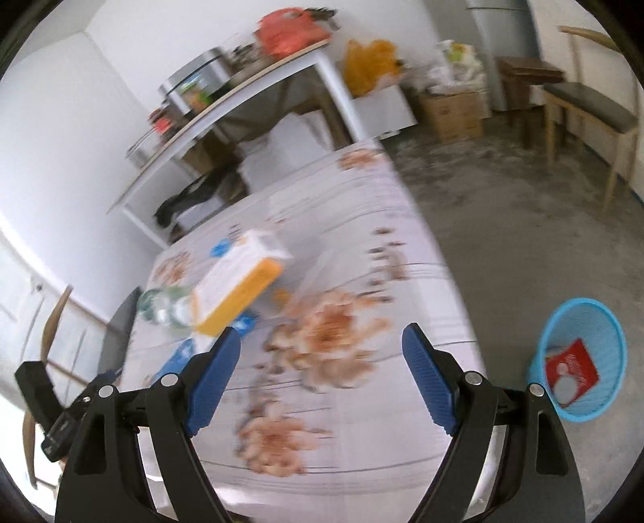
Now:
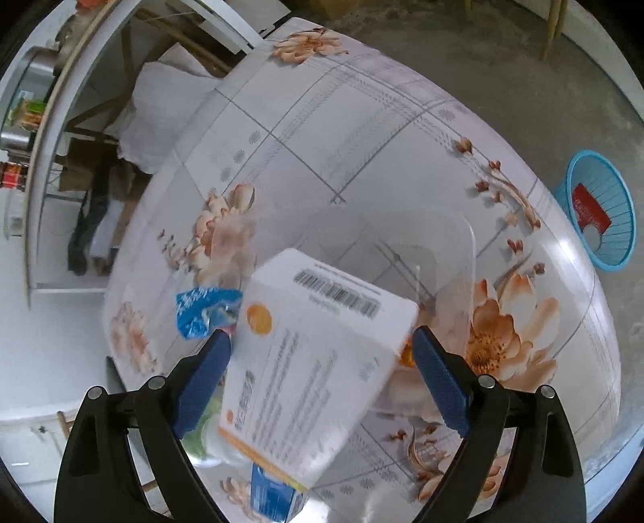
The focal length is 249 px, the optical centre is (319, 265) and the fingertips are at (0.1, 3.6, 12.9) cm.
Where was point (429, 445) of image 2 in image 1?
[270, 384]
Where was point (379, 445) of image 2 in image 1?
[248, 369]
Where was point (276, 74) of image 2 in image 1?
[334, 170]
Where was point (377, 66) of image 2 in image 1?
[379, 183]
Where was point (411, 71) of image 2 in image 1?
[401, 190]
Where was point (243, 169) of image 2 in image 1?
[291, 212]
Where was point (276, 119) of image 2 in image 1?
[319, 194]
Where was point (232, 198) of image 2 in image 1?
[277, 223]
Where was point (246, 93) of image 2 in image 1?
[318, 174]
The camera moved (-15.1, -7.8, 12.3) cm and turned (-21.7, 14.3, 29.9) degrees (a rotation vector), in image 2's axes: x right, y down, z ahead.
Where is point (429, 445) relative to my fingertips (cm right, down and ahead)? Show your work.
In image 1: (270, 384)
Lens distortion: too large to triangulate
Estimated depth ≈ 13.8 cm
Right of the camera ≈ 8.4 cm
Down from the camera ≈ 13.7 cm
Offset = (right, down, depth) − fingertips = (8.4, 13.7, 13.8) − (0.1, 3.6, 12.9) = (8.3, 10.1, 0.9) cm
Between the fingers? no
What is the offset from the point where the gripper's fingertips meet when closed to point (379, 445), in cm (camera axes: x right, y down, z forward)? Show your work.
In image 1: (248, 369)
Lens distortion: too large to triangulate
Estimated depth ≈ 15.4 cm
Right of the camera ≈ 4.8 cm
Down from the camera ≈ 14.2 cm
Offset = (right, down, depth) − fingertips = (4.8, 14.2, 15.4) − (0.1, 3.6, 12.9) = (4.7, 10.6, 2.5) cm
Between the fingers? no
